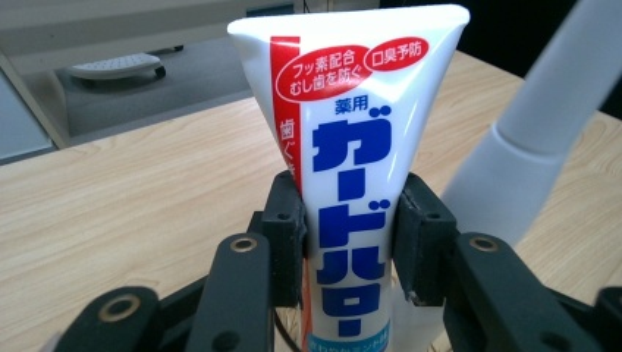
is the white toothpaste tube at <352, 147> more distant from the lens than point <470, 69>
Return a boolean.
False

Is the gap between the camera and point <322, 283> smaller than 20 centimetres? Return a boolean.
True

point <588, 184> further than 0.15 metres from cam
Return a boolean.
True

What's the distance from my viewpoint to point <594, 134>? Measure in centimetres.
33.4 centimetres.

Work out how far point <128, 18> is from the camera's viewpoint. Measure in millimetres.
1012 millimetres.

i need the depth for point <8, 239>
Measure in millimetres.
227 millimetres.

